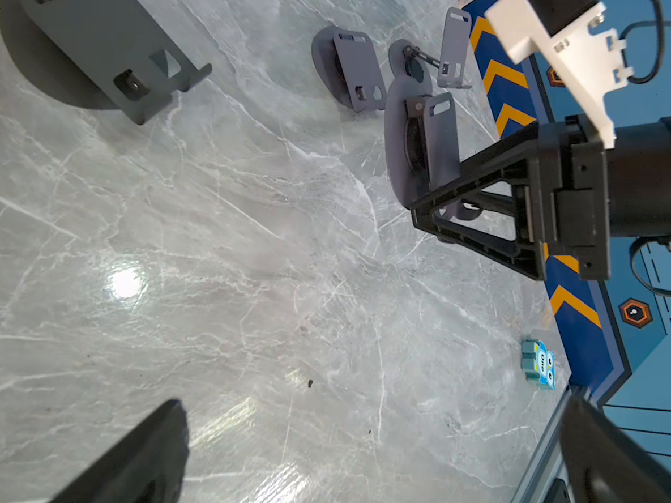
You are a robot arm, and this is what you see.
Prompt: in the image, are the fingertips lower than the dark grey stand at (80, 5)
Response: Yes.

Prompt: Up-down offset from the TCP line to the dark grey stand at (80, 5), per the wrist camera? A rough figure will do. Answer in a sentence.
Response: For the arm to point straight at the dark grey stand at (80, 5), its up/down shift in the gripper's own frame is 85 millimeters up.

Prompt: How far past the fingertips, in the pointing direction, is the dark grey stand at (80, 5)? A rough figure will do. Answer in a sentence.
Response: The along-axis distance from the fingertips to the dark grey stand at (80, 5) works out to 176 millimeters.

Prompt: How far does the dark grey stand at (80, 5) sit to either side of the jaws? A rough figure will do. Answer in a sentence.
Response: Centering the tool tip on the dark grey stand at (80, 5) calls for a sideways translation of 166 millimeters left.

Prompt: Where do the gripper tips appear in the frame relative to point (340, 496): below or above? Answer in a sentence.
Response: In the frame, the gripper tips are above point (340, 496).

